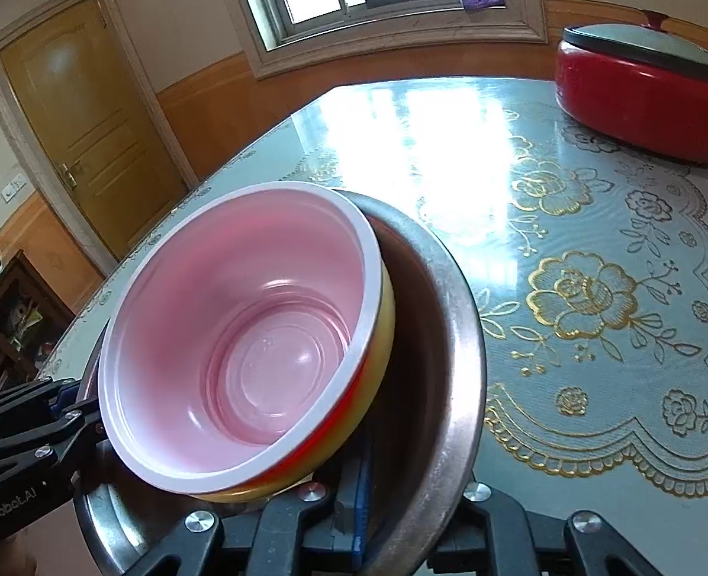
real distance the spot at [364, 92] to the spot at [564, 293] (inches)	28
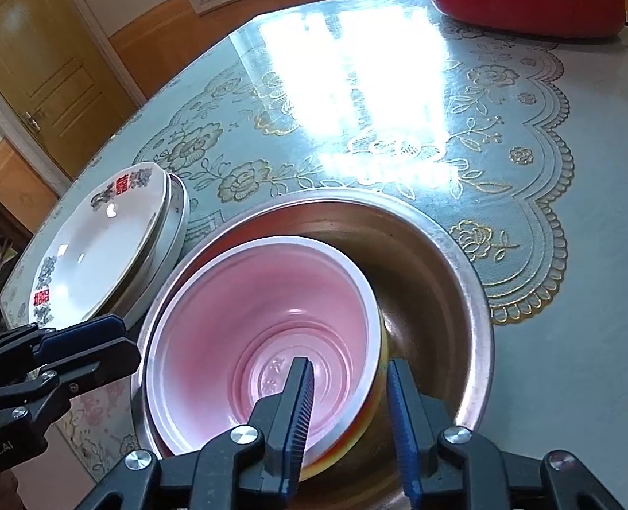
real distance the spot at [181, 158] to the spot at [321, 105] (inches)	7
